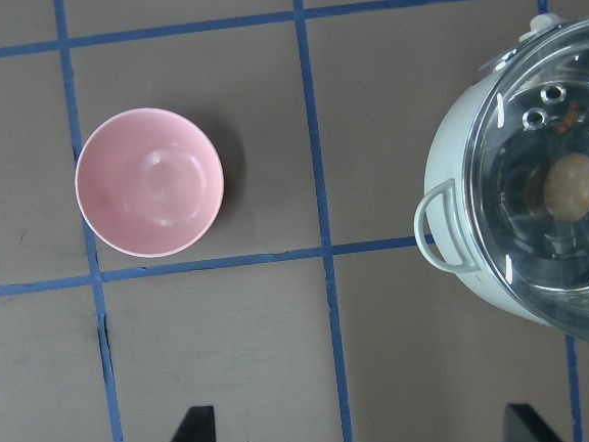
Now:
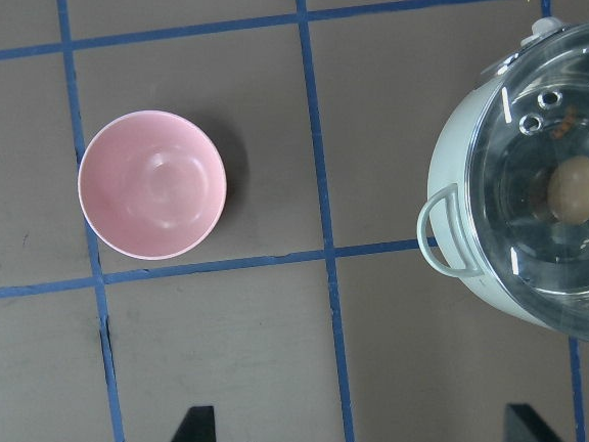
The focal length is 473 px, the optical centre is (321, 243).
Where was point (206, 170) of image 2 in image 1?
[203, 168]
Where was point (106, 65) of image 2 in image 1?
[103, 63]
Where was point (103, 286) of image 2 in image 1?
[101, 285]
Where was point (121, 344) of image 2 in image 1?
[119, 342]
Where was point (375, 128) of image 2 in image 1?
[373, 125]
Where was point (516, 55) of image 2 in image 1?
[514, 51]
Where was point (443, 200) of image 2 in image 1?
[440, 195]
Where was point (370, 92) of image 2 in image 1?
[367, 90]
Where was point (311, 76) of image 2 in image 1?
[308, 73]
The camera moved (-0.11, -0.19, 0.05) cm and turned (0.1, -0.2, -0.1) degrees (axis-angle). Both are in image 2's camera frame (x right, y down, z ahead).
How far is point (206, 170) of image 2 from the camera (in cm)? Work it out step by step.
Match in image 1: (203, 168)
Lens distortion: small
Without the rotation = (203, 168) rotated by (-0.1, 0.2, 0.1) degrees = (205, 169)
Shift in x = 205 − 206 = -1 px, too small to triangulate
Depth by eye ≈ 46.8 cm
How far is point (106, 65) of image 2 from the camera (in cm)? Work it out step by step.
Match in image 1: (103, 63)
Lens distortion: small
Without the rotation = (103, 63) rotated by (-0.1, 0.2, 0.1) degrees = (105, 64)
Shift in x = 105 − 106 = -1 px, too small to triangulate
Depth by eye ≈ 47.4 cm
